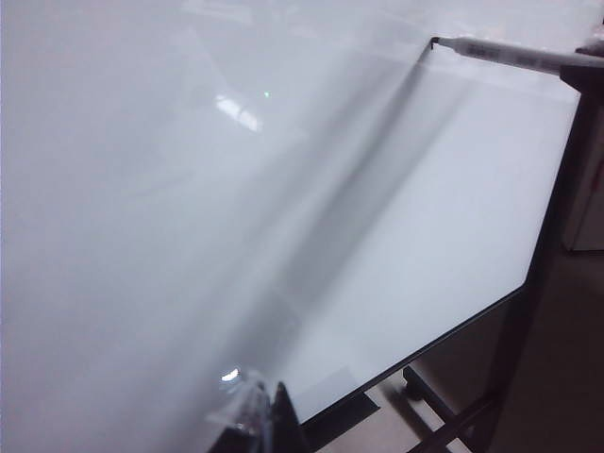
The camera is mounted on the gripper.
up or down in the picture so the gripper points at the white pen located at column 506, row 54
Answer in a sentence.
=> To line up on the white pen located at column 506, row 54, the camera view shows the gripper should go up.
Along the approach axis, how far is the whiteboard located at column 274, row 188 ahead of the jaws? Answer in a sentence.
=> Projected onto the approach axis, the distance from the fingertips to the whiteboard located at column 274, row 188 comes to 24.4 centimetres.
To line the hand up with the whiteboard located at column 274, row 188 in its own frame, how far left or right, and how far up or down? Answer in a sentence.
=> The alignment correction needed for the whiteboard located at column 274, row 188 in the end effector's frame is 2.1 centimetres left and 5.7 centimetres down.
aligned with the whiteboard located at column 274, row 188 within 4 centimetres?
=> No.
